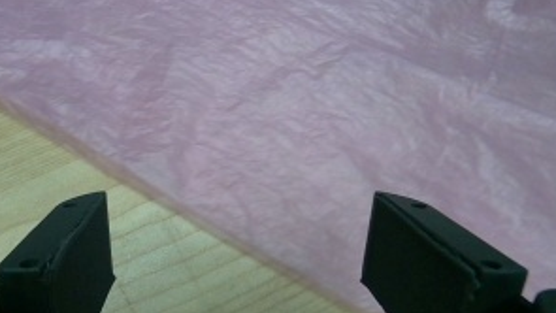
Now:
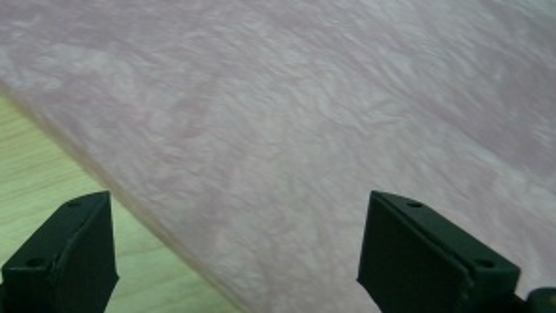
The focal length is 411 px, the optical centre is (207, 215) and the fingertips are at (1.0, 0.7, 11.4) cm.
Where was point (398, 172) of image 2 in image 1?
[351, 101]
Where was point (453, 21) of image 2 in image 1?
out of view
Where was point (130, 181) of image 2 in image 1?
[103, 145]
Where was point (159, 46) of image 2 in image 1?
[113, 29]
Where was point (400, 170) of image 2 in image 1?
[352, 99]
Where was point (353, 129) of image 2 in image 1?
[302, 71]
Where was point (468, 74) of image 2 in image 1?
[399, 12]
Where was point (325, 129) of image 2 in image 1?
[276, 75]
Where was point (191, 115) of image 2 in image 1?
[151, 82]
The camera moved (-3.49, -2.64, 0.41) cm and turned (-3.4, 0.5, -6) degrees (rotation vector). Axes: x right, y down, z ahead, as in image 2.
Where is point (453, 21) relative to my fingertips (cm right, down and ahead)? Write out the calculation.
Match in image 1: out of view, so can't triangulate
Depth ≈ 19.7 cm
Right of the camera = (x - centre x) · depth / focal length = (453 - 207) · 19.7 / 411 = 11.8 cm
Down from the camera = (y - centre y) · depth / focal length = (21 - 215) · 19.7 / 411 = -9.3 cm
From the fingertips = (right, down, depth) - fingertips = (11.8, -9.3, 19.7) - (1.0, 0.7, 11.4) = (10.8, -10.0, 8.3) cm
Between the fingers? no
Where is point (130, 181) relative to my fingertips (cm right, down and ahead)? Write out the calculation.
Match in image 1: (103, 145)
Lens distortion: small
Corrected for the turn = (103, 145) rotated by (3.4, -0.5, 6) degrees = (107, 109)
Shift in y = 109 - 181 = -72 px
Pixels from centre = 109 - 215 = -106 px
Depth = (focal length · move down - pixels from centre · move ahead) / shift = (411 · (-2.64) - (-106) · 0.41) / (-72) = (-1085.04 - (-43.46)) / (-72) = -1041.58 / (-72) = 14.5 cm
Right of the camera = (x - centre x) · depth / focal length = (130 - 207) · 14.5 / 411 = -2.7 cm
Down from the camera = (y - centre y) · depth / focal length = (181 - 215) · 14.5 / 411 = -1.2 cm
From the fingertips = (right, down, depth) - fingertips = (-2.7, -1.2, 14.5) - (1.0, 0.7, 11.4) = (-3.7, -1.9, 3.1) cm
Between the fingers? no
